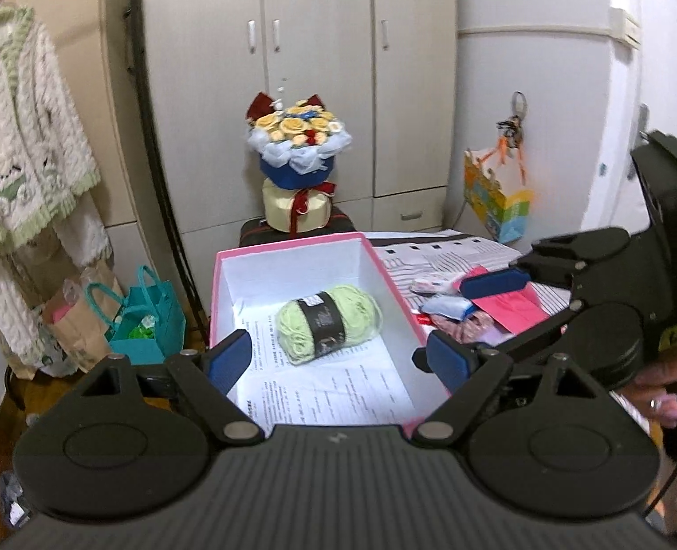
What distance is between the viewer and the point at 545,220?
832mm

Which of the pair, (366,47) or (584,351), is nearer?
(584,351)

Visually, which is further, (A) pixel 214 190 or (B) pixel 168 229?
(A) pixel 214 190

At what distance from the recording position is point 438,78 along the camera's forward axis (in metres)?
1.013

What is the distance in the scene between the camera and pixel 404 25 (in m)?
0.862

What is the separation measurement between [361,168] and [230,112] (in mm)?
492

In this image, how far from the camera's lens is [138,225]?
105.2cm

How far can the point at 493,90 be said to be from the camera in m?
0.911

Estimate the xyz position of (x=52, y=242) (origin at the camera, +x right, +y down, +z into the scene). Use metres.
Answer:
(-1.060, -0.101, 0.878)

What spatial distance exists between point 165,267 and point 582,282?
138.9cm

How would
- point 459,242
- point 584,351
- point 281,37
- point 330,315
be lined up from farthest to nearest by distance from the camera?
point 281,37 > point 459,242 > point 330,315 > point 584,351

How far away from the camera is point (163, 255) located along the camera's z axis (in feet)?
4.021

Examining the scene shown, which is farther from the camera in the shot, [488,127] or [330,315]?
[488,127]

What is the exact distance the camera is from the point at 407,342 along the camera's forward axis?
0.354 meters

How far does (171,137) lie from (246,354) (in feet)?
3.121

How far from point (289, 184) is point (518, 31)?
0.858 meters

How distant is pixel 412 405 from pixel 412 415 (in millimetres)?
15

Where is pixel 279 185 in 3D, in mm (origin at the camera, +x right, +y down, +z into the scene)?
(-152, -231, 823)

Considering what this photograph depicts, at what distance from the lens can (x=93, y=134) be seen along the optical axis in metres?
0.805

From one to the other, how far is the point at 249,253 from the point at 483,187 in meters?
0.772

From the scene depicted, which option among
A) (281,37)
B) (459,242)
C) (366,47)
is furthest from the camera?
(366,47)

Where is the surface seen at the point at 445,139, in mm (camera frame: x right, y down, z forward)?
(421, -524, 1172)

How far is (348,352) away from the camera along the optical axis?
434 mm
